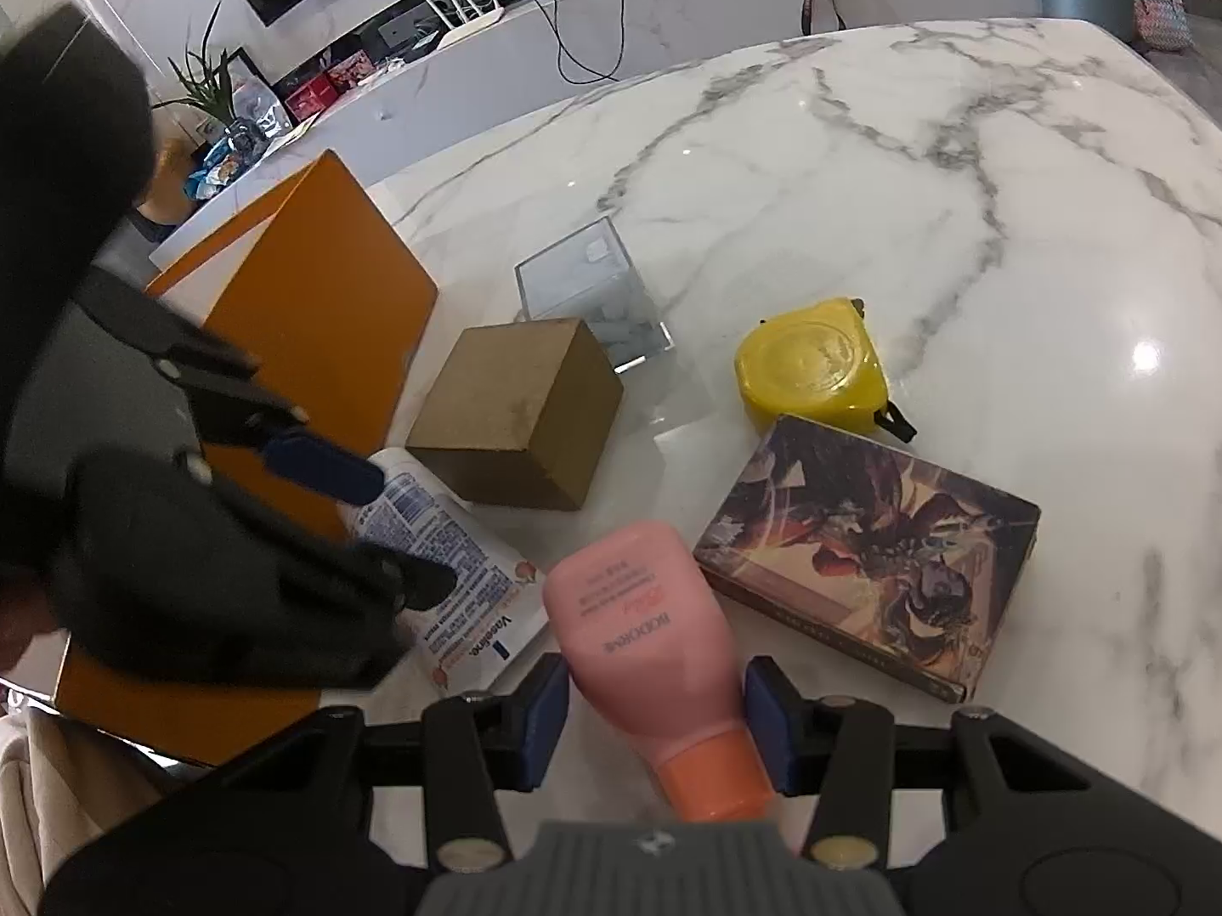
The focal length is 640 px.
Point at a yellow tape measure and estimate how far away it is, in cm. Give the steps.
Location: (811, 370)
Endpoints: (750, 417), (878, 363)
Size in pixels = sqrt((878 - 750)^2 + (417 - 363)^2) = 139 px
True size ≈ 4.6 cm
Distance from the camera = focal length * true size / size in pixels = 640 * 4.6 / 139 = 21.2 cm
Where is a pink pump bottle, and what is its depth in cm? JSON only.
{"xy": [649, 637], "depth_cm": 13.6}
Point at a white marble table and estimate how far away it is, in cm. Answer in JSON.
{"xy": [1053, 246], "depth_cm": 21.4}
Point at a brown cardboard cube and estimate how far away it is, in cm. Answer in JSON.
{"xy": [517, 412], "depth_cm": 20.1}
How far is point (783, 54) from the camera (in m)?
0.374
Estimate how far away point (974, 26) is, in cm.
33.1
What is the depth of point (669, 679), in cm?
13.2
